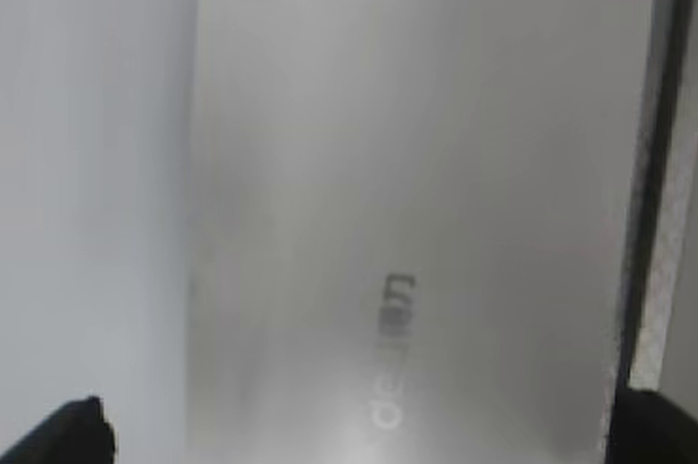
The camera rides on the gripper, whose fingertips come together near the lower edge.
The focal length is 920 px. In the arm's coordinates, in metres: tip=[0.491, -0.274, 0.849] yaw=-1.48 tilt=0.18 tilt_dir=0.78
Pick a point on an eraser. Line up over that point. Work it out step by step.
Eraser: pixel (419, 278)
Where the gripper would land: (367, 399)
Gap right in the image: about 0.008 m
Gap up in the image: about 0.018 m
Image right, in the arm's axes = (cos(yaw), sin(yaw)) = (cos(-1.48), sin(-1.48)) = (0.091, -0.996)
Image up, in the arm's axes = (-sin(yaw), cos(yaw)) = (0.996, 0.091)
Move = gap right * image right + gap up * image up = 0.008 * (0.091, -0.996) + 0.018 * (0.996, 0.091) = (0.019, -0.006) m
Target = tip + move = (0.491, -0.274) + (0.019, -0.006) = (0.510, -0.280) m
Distance to move = sqrt(0.019^2 + (-0.006)^2) = 0.01992 m
Lined up already (within 0.02 m)? 0.01992 < 0.02, so yes
